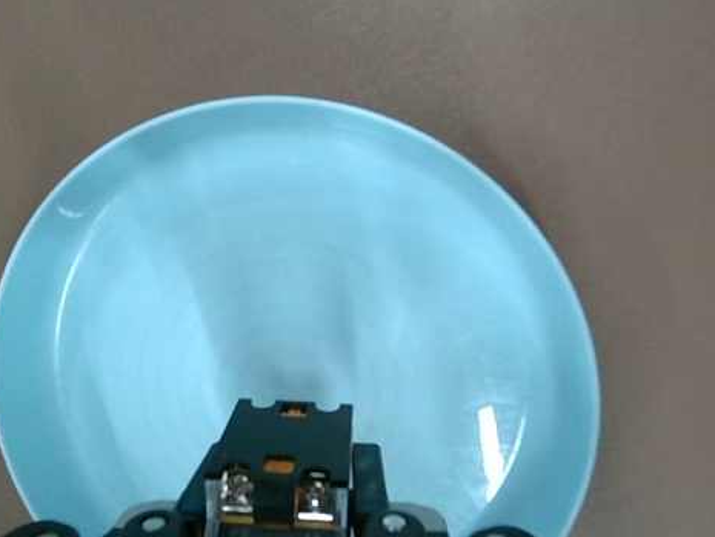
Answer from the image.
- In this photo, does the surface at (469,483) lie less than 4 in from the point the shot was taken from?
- no
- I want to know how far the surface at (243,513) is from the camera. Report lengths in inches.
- Relative to the camera, the surface at (243,513) sits at a depth of 4.8 in.
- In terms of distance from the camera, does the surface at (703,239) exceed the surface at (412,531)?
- yes
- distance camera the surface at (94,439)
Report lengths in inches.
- The photo places the surface at (94,439) at a depth of 7.9 in.
